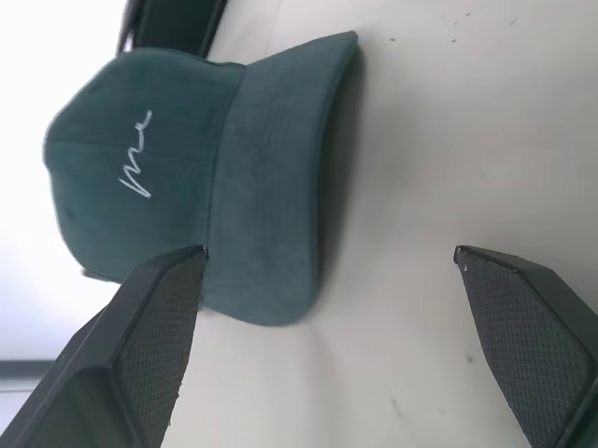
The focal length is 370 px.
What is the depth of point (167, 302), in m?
0.072
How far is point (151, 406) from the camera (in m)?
0.065
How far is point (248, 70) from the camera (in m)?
0.224
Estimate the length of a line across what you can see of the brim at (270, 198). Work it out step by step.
Physical size: about 14.8 cm
Edges: (251, 321), (295, 48)
Size in the image = sqrt((295 - 251)^2 + (321 - 48)^2) = 277 px
